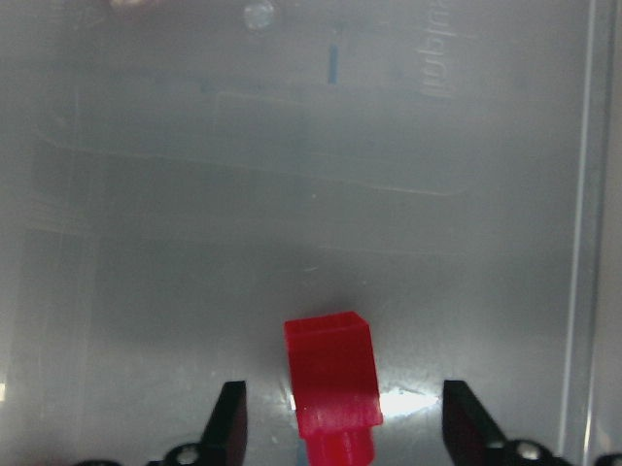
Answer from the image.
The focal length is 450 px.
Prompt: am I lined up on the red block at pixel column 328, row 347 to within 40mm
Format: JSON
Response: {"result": true}

